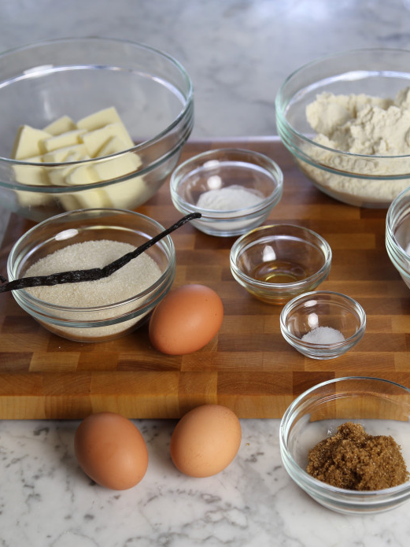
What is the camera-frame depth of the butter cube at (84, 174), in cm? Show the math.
Edge pixels: (66, 179), (97, 174)
Actual span parallel to the image plane ≈ 2.5 cm
Span in pixels = √((97 − 66)² + (179 − 174)²) = 31 px
Focal length ≈ 980 px
Distance = focal length × actual span / span in pixels = 980 × 2.5 / 31 = 79.0 cm
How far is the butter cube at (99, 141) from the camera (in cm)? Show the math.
Edge pixels: (84, 147), (122, 127)
Actual span parallel to the image plane ≈ 3.8 cm
Span in pixels = √((122 − 84)² + (147 − 127)²) = 43 px
Distance = focal length × actual span / span in pixels = 980 × 3.8 / 43 = 86.6 cm
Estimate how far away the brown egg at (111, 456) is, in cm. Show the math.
Edge pixels: (111, 413), (111, 489)
Actual span parallel to the image plane ≈ 5.1 cm
Span in pixels = 489 − 413 = 76 px
Distance = focal length × actual span / span in pixels = 980 × 5.1 / 76 = 65.8 cm
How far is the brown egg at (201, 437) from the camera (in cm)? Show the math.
Edge pixels: (205, 404), (205, 477)
Actual span parallel to the image plane ≈ 4.9 cm
Span in pixels = 477 − 404 = 73 px
Distance = focal length × actual span / span in pixels = 980 × 4.9 / 73 = 65.8 cm
